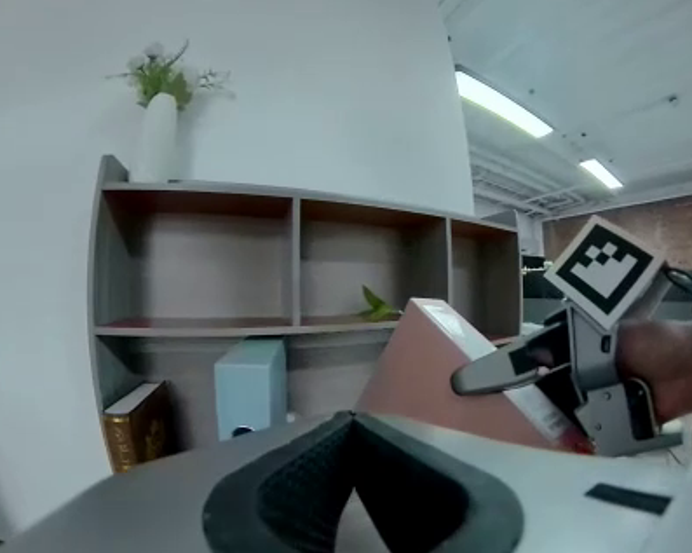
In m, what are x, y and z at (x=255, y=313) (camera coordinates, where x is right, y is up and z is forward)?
(-0.180, -0.073, 0.503)

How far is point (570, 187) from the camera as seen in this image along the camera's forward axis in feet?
10.915

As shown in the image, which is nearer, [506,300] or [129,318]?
[129,318]

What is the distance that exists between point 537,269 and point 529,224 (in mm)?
2721

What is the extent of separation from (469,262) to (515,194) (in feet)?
13.677

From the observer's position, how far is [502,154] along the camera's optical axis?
2.904 metres

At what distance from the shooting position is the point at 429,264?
562 millimetres

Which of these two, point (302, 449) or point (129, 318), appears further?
point (129, 318)

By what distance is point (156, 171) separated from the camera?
37.1 centimetres

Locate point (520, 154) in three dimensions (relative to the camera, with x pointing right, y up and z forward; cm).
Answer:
(222.8, 157.7, 283.7)

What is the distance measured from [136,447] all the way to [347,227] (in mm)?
557

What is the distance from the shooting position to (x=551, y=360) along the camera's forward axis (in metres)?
0.153

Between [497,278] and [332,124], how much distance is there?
0.585 metres

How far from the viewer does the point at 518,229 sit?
600 millimetres

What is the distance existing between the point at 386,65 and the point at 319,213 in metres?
0.554

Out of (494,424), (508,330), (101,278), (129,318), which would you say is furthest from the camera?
(508,330)

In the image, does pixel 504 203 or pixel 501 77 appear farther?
pixel 504 203

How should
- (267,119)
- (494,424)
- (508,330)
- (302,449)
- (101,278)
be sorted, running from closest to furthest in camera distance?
(302,449), (494,424), (101,278), (267,119), (508,330)

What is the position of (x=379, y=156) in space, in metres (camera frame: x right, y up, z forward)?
(0.083, 0.303, 0.624)

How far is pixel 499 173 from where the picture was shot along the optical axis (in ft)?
10.367

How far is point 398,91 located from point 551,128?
80.96 inches

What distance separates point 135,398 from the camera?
329 mm

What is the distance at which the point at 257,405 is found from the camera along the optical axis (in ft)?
0.824
